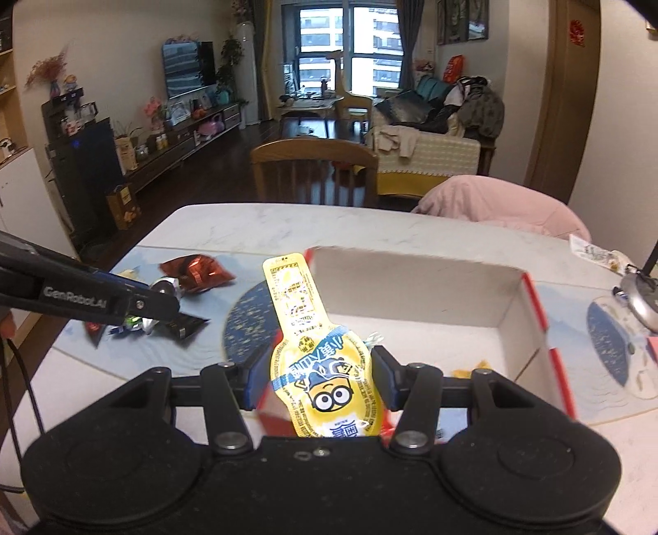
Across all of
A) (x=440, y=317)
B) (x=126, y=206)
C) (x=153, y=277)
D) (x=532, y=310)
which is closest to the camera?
(x=532, y=310)

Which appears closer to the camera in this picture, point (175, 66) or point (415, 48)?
point (175, 66)

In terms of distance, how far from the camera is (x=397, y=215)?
2.046 feet

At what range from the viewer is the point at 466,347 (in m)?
0.37

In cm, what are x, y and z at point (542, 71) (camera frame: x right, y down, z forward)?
(143.0, -136.2, 124.8)

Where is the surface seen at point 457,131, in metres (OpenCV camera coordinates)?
(0.878, -0.979, 1.706)

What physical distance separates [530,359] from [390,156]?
1767mm

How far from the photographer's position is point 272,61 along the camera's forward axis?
3794 millimetres

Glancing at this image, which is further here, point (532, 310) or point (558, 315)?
point (558, 315)

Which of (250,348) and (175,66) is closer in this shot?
(250,348)

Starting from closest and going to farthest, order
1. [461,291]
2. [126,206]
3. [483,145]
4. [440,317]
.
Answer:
[461,291] < [440,317] < [483,145] < [126,206]

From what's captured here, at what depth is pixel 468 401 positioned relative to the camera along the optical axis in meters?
0.08

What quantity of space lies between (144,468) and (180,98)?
13.085 ft

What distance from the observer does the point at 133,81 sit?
211.2 centimetres

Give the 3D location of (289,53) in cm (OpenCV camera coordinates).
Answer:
(-52.9, -354.9, 382.1)

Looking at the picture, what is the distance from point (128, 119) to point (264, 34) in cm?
262.5

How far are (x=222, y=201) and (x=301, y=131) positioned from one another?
194.9 cm

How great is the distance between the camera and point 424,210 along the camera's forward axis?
828mm

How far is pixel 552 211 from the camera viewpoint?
622 millimetres

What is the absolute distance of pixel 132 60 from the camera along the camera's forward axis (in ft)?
6.50

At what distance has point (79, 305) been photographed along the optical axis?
100 millimetres

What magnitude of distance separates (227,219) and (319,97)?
3703mm

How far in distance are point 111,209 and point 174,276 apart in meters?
2.15
